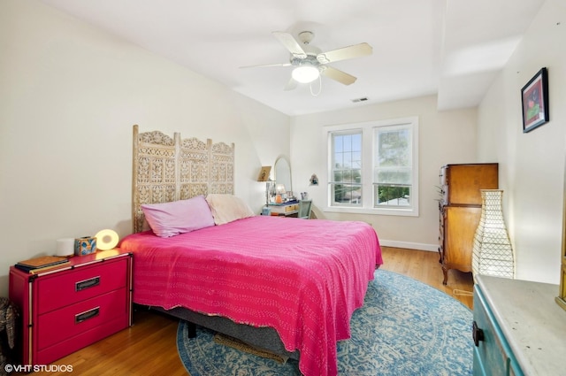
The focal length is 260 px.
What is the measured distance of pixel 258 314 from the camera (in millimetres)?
1655

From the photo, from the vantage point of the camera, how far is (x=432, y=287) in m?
3.00

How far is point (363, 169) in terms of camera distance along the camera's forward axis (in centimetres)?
498

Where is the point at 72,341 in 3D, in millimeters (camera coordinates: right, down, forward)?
(-1522, 1115, 1895)

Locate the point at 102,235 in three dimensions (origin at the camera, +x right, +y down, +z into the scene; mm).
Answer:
(-1621, 428, 2344)

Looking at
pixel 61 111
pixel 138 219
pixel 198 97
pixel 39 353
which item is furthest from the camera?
pixel 198 97

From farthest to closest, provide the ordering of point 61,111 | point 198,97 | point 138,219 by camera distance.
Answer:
point 198,97 > point 138,219 > point 61,111

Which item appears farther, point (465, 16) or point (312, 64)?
point (312, 64)

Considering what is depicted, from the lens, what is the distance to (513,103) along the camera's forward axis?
2.40 metres

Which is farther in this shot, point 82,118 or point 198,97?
point 198,97

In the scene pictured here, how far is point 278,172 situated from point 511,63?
3679 millimetres

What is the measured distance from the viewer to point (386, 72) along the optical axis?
134 inches

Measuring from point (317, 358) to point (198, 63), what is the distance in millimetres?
3249

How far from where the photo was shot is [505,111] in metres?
2.64

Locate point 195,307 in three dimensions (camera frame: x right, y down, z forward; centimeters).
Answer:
(-64, 87, 190)

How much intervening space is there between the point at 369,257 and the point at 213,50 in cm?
277

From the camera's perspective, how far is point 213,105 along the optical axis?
147 inches

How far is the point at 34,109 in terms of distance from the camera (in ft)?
6.72

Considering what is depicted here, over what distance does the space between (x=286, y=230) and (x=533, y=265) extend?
203 cm

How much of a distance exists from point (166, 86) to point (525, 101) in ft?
11.3

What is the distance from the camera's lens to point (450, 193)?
318cm

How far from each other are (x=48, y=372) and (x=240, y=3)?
117 inches
